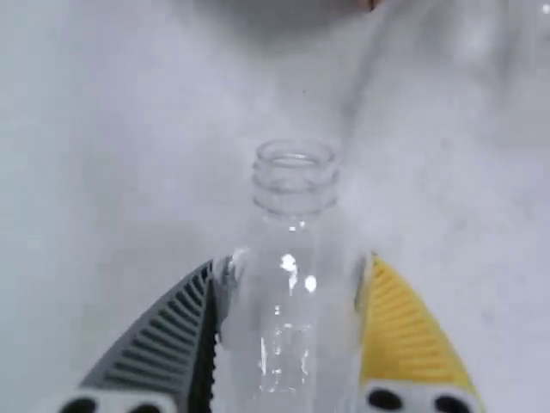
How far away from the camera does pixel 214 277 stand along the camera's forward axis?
0.120 m

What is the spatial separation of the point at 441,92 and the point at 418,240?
53 mm

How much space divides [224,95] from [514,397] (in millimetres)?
163

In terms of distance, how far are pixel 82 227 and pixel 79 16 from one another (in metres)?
0.093

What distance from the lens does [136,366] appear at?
3.35 inches

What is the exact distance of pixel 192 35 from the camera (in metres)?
0.151

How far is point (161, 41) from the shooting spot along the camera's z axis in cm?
15.5

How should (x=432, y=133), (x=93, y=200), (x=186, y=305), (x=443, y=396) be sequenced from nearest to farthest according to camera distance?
(x=443, y=396) → (x=186, y=305) → (x=432, y=133) → (x=93, y=200)

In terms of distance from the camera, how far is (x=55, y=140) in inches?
7.10

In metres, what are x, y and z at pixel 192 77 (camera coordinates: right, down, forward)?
(-0.034, -0.052, 0.155)

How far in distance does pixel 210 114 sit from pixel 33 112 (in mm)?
88

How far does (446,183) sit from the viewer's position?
0.456 ft

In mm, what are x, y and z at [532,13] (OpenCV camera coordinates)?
(80, -60, 120)

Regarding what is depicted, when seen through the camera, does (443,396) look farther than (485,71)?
No

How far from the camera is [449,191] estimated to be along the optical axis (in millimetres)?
139

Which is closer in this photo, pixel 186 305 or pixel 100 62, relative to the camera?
pixel 186 305

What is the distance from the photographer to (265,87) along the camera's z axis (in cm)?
14.8

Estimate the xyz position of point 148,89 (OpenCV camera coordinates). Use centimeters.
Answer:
(-5.3, -4.9, 16.2)

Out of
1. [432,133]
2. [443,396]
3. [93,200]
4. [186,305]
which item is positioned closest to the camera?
[443,396]

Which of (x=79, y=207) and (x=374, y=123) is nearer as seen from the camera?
(x=374, y=123)

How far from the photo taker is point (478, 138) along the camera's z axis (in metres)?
0.133

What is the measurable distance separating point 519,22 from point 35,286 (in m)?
0.240
